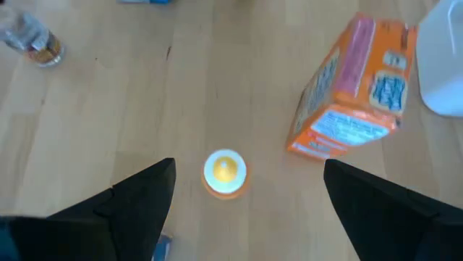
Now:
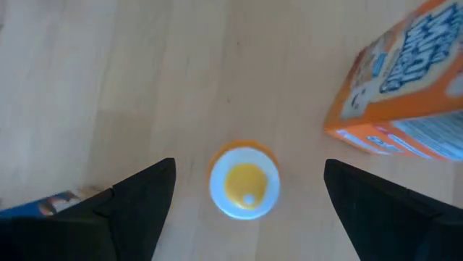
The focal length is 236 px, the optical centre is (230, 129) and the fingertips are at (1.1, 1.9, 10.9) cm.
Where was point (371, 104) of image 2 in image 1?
[304, 120]
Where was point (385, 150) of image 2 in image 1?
[322, 151]
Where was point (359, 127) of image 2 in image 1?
[300, 136]
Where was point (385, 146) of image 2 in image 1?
[320, 148]
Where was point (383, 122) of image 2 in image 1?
[308, 128]
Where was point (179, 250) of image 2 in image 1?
[187, 259]
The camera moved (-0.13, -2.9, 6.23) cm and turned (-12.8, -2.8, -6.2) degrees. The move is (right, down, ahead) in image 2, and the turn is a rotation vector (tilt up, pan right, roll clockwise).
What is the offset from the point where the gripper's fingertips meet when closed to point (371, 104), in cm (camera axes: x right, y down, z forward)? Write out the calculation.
Match in image 1: (304, 120)
Lens distortion: small
Corrected for the turn = (304, 120) rotated by (12.8, 2.8, 6.2) degrees = (323, 75)
Parallax in x = 323 - 371 = -48 px
Pixels from centre = 323 - 230 = 93 px
Depth = (focal length × move right - pixels from centre × move ahead) / parallax = (236 × (-0.13) - 93 × 6.23) / (-48) = (-30.68 - 579.39) / (-48) = -610.07 / (-48) = 12.7 cm
Right of the camera = (x - centre x) × depth / focal length = (371 - 230) × 12.7 / 236 = 7.6 cm
Down from the camera = (y - centre y) × depth / focal length = (104 - 129) × 12.7 / 236 = -1.3 cm
Offset = (right, down, depth) - fingertips = (7.6, -1.3, 12.7) - (1.1, 1.9, 10.9) = (6.5, -3.2, 1.8) cm
Would closing now pinch that exact spot? no
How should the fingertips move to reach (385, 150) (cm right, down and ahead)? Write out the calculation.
Match in image 1: (322, 151)
Lens distortion: small
Corrected for the turn = (322, 151) rotated by (12.8, 2.8, 6.2) degrees = (335, 109)
Parallax in x = 335 - 385 = -50 px
Pixels from centre = 335 - 230 = 105 px
Depth = (focal length × move right - pixels from centre × move ahead) / parallax = (236 × (-0.13) - 105 × 6.23) / (-50) = (-30.68 - 654.15) / (-50) = -684.83 / (-50) = 13.7 cm
Right of the camera = (x - centre x) × depth / focal length = (385 - 230) × 13.7 / 236 = 9.0 cm
Down from the camera = (y - centre y) × depth / focal length = (150 - 129) × 13.7 / 236 = 1.2 cm
Offset = (right, down, depth) - fingertips = (9.0, 1.2, 13.7) - (1.1, 1.9, 10.9) = (7.9, -0.7, 2.8) cm
Would closing now pinch that exact spot? no
